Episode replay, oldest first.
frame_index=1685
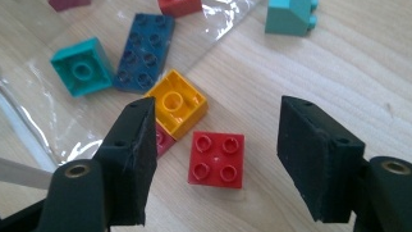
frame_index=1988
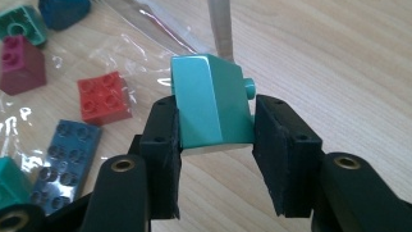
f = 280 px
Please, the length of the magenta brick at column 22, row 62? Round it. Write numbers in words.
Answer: Four centimetres.
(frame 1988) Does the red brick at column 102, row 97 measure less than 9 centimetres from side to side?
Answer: Yep.
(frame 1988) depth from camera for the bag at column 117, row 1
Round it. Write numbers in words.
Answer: Twenty-five centimetres.
